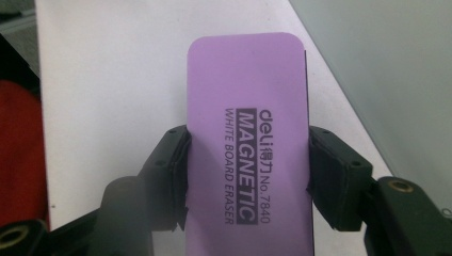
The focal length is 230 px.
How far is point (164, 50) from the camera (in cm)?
17.0
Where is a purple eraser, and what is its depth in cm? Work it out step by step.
Pixel: (249, 205)
Edges: (191, 144), (307, 144)
Apparent span = 307 - 191 = 116 px
Physical span ~ 4.2 cm
Distance = focal length * physical span / apparent span = 230 * 4.2 / 116 = 8.3 cm
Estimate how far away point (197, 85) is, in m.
0.09
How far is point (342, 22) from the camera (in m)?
0.15
